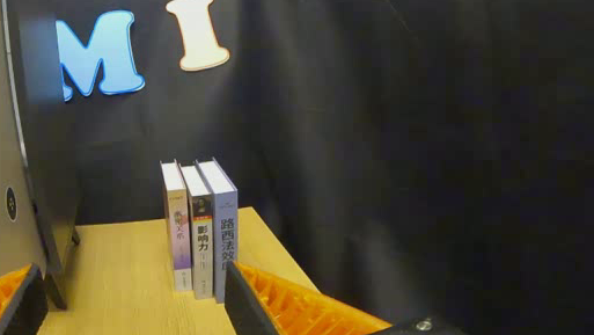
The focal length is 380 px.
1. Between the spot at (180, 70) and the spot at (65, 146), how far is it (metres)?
0.59 metres
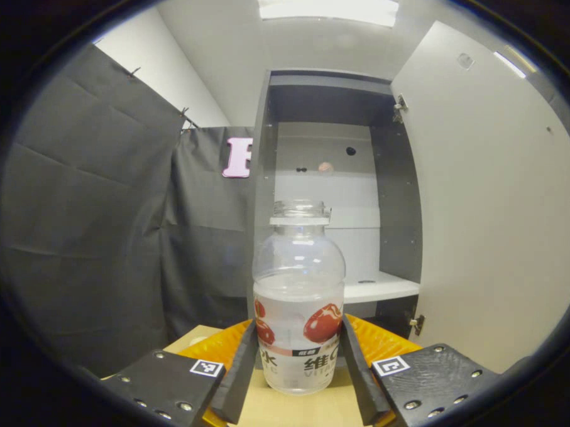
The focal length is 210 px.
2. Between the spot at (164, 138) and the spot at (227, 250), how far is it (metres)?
1.07 metres
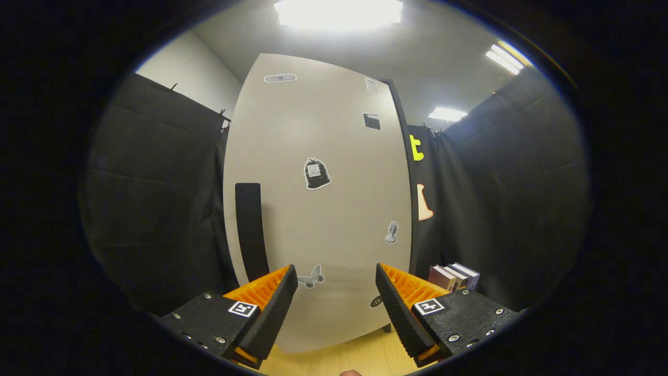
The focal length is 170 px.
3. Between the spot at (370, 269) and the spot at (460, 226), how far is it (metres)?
1.01 metres
